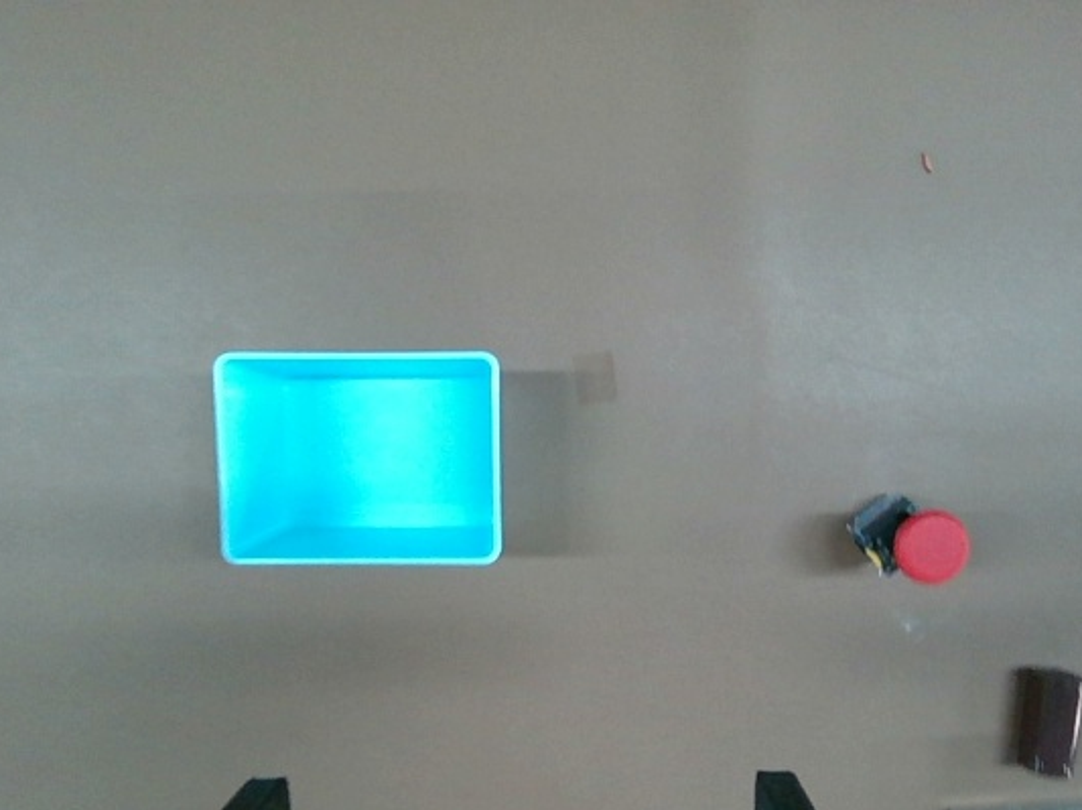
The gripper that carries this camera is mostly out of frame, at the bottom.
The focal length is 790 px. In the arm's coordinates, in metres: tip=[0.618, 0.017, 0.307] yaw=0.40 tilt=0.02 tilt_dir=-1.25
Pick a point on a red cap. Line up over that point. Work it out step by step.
Red cap: pixel (932, 547)
Going straight down, the gripper lands at: (561, 541)
Offset right in the image ~ 0.195 m
Offset up in the image ~ 0.003 m
Image right, in the arm's axes = (cos(yaw), sin(yaw)) = (cos(0.40), sin(0.40)) = (0.921, 0.389)
Image up, in the arm's axes = (-sin(yaw), cos(yaw)) = (-0.389, 0.921)
Move = offset right * image right + offset up * image up = 0.195 * (0.921, 0.389) + 0.003 * (-0.389, 0.921) = (0.178, 0.079) m
Goal = tip + move = (0.618, 0.017) + (0.178, 0.079) = (0.796, 0.096) m
Length of the move = sqrt(0.178**2 + 0.079**2) = 0.195 m
Already lined up (within 0.02 m)? 0.195 >= 0.02, so no
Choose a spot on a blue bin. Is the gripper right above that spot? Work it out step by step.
Blue bin: pixel (356, 455)
Going straight down, the gripper lands at: (561, 541)
Offset right in the image ~ -0.121 m
Offset up in the image ~ 0.055 m
Image right, in the arm's axes = (cos(yaw), sin(yaw)) = (cos(0.40), sin(0.40)) = (0.921, 0.389)
Image up, in the arm's axes = (-sin(yaw), cos(yaw)) = (-0.389, 0.921)
Move = offset right * image right + offset up * image up = -0.121 * (0.921, 0.389) + 0.055 * (-0.389, 0.921) = (-0.133, 0.004) m
Goal = tip + move = (0.618, 0.017) + (-0.133, 0.004) = (0.485, 0.021) m
Length of the move = sqrt((-0.133)**2 + 0.004**2) = 0.133 m
Lined up (within 0.02 m)? 0.133 >= 0.02, so no
